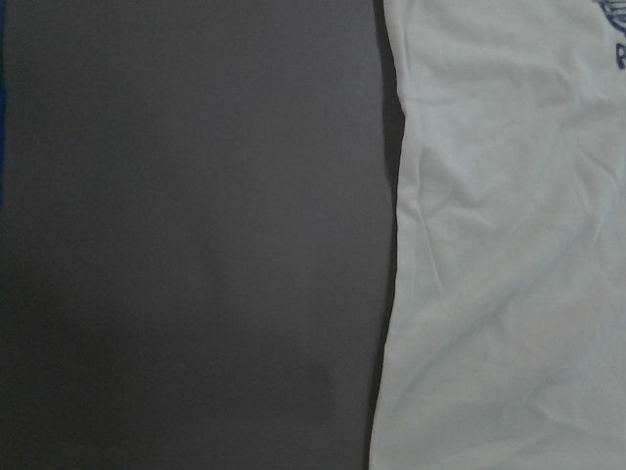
Q1. What distance is there between pixel 302,316 and pixel 143,193? Measure in centimetres. Reply in plain English.
A1. roughly 8.8 cm

Q2. 10 cm: is pixel 55,93 farther than that from the camera? Write 1 for yes and 0 for no.
A2. 1

Q3. Length of the straight line joining pixel 182,227 and pixel 464,69? Measure in centimetres. Reply in plain English.
A3. I'd say 15.7 cm.

Q4. Pixel 464,69 is how far from the camera? Measure in centimetres. Reply in plain English.
A4. Roughly 22.7 cm from the viewpoint.

Q5. How far does pixel 302,316 lie from the point of view of this shot? Measure in centimetres. Reply in plain English.
A5. Roughly 20.4 cm from the viewpoint.

Q6. Could you estimate how far pixel 579,302 is from the camera? Measure in centimetres. Reply in plain English.
A6. It's roughly 23.0 cm from the lens.

Q7. Pixel 182,227 — depth? Measure in centimetres. Reply in plain English.
A7. Close to 19.8 cm.

Q8. How far does pixel 579,302 sit from pixel 207,218? Measure in centimetres. Reply in plain English.
A8. The distance is about 18.8 cm.

